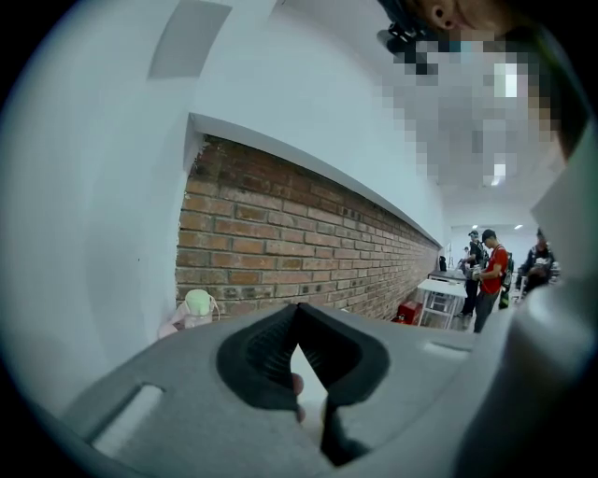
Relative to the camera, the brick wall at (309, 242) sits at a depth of sixty-three centimetres.
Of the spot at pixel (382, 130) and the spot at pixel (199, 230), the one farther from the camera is the spot at pixel (382, 130).
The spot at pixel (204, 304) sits thirty-one centimetres from the camera.
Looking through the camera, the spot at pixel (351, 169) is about fifty-five centimetres away.
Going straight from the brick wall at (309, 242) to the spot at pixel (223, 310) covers forty-four centimetres.
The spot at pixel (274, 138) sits thirty-six centimetres from the camera.
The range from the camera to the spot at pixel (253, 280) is fifty centimetres.
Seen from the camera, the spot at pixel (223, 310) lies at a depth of forty-four centimetres.
